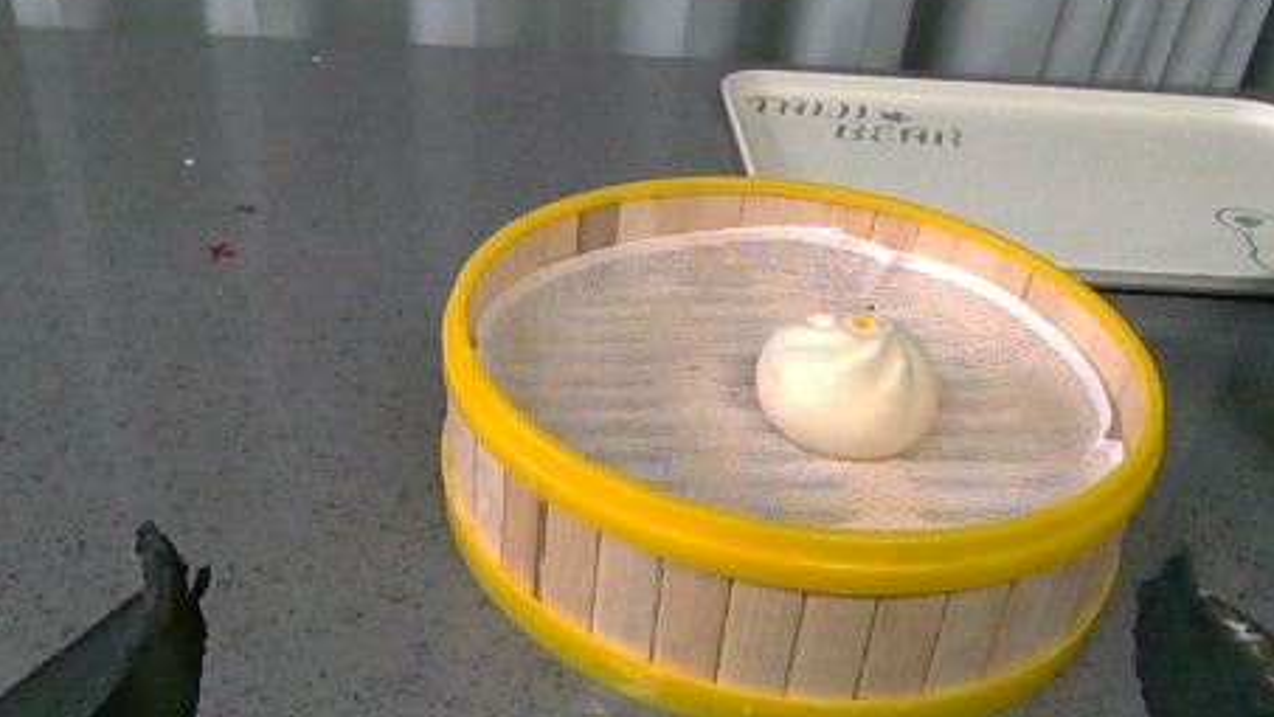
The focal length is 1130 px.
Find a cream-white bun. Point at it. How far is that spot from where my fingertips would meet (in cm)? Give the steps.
Where the fingertips would meet: pixel (656, 616), depth ≈ 10.2 cm
Cream-white bun: pixel (847, 383), depth ≈ 34.3 cm
Forward = object depth − fingertip depth = 34.3 − 10.2 = 24.1 cm
Right of the fingertips ≈ 8.0 cm
Down from the fingertips ≈ -2.0 cm
Straight-line distance = √(forward² + right² + down²) = √(24.1² + 8.0² + (-2.0)²) = 25.5 cm
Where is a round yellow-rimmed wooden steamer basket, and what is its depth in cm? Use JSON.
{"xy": [786, 648], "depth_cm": 27.9}
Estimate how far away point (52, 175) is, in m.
0.577
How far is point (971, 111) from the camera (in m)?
0.734
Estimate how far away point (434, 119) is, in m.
0.675
